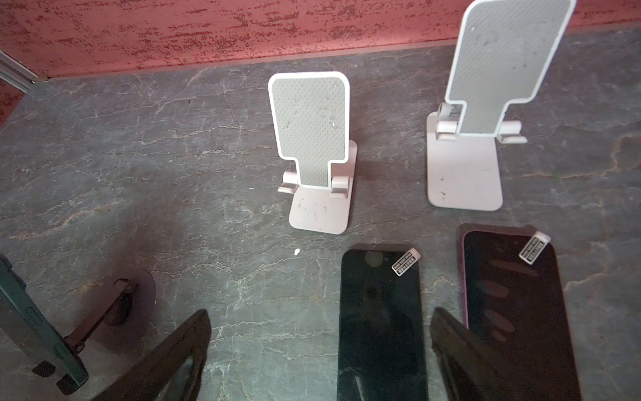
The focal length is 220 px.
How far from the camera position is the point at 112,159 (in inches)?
14.04

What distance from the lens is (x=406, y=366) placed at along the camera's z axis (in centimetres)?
18.5

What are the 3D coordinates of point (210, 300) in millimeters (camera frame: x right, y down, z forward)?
(-114, 108, 244)

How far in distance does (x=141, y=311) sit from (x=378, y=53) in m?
0.434

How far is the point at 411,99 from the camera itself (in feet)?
0.948

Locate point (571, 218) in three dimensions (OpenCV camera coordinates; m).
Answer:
(0.235, 0.021, 0.207)

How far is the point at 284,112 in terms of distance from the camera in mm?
188

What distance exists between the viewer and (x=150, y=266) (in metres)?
0.274

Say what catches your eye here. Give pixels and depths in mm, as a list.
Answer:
- purple-edged phone (513, 312): 183 mm
- black phone (382, 322): 200 mm

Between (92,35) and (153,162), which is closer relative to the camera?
(153,162)

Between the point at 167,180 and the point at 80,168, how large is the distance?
178mm

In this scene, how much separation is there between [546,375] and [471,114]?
19.7 centimetres

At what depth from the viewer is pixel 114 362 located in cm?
23.9

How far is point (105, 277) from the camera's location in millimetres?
279

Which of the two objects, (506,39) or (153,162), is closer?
(506,39)

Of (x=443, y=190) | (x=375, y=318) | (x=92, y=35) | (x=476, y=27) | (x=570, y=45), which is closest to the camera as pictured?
(x=476, y=27)

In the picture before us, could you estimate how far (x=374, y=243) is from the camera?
0.765ft

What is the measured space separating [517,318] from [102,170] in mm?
540
